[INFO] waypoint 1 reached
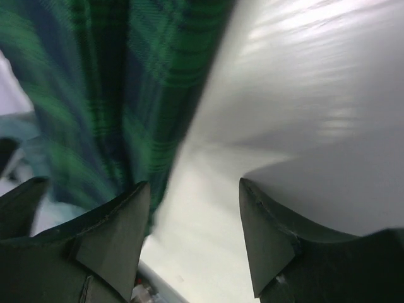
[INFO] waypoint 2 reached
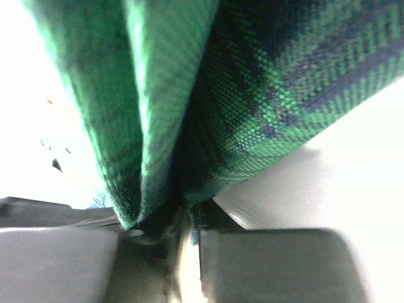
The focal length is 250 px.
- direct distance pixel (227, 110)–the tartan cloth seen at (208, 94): 0.8 centimetres
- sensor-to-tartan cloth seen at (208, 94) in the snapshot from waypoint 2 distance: 7.8 centimetres
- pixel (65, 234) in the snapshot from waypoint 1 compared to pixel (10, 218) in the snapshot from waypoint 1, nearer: pixel (65, 234) in the snapshot from waypoint 1
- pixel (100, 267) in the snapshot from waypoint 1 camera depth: 7.7 centimetres
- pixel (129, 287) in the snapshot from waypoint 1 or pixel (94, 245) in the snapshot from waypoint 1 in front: pixel (94, 245) in the snapshot from waypoint 1
